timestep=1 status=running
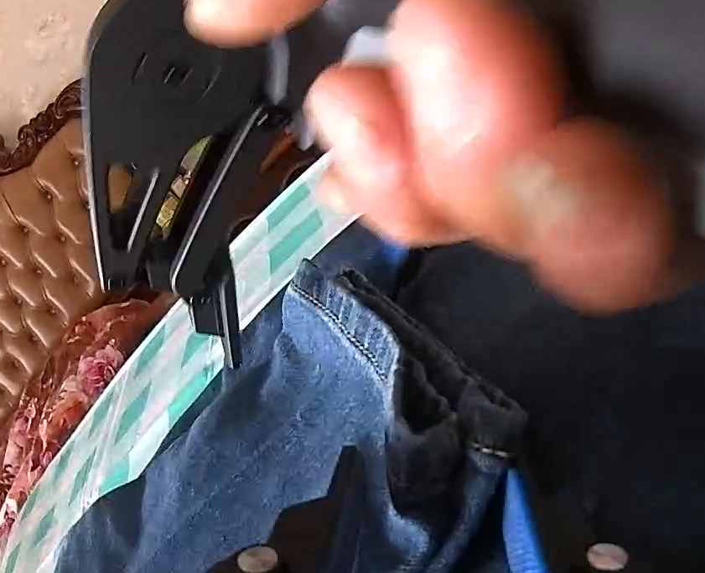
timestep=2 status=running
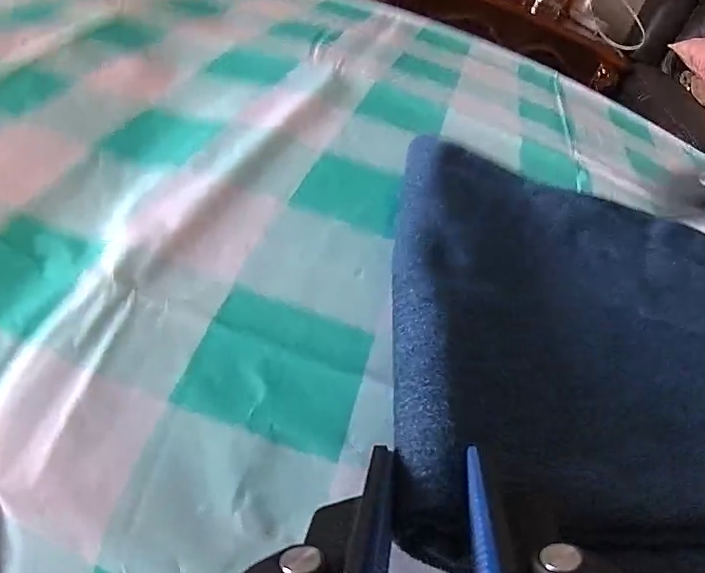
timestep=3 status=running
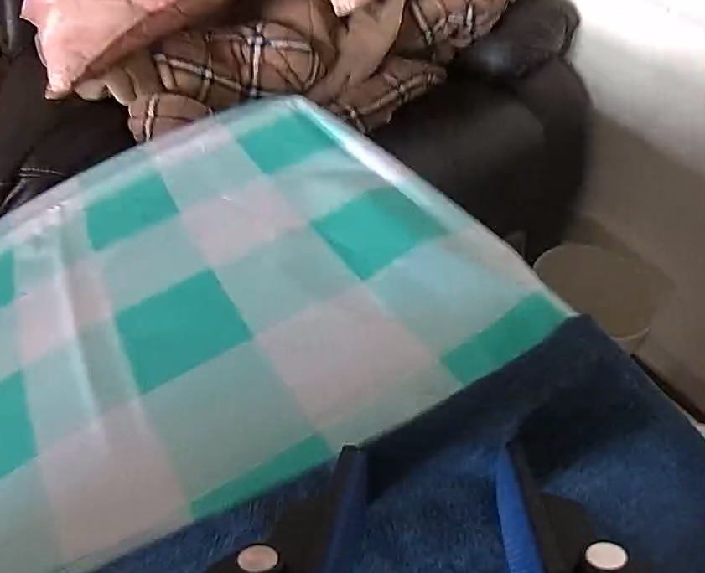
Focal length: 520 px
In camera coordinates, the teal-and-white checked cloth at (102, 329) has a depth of 22.9 centimeters.
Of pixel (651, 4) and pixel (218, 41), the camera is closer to pixel (218, 41).
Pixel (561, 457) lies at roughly 11.4 centimeters from the camera.
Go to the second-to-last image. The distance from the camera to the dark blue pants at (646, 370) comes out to 19.0 centimeters.
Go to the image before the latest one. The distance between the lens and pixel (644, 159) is 42.7 centimeters.
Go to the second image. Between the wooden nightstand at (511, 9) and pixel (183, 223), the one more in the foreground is pixel (183, 223).
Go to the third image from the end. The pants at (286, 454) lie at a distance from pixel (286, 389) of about 3.3 centimeters.
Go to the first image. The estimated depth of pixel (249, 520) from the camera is 17.0 centimeters.
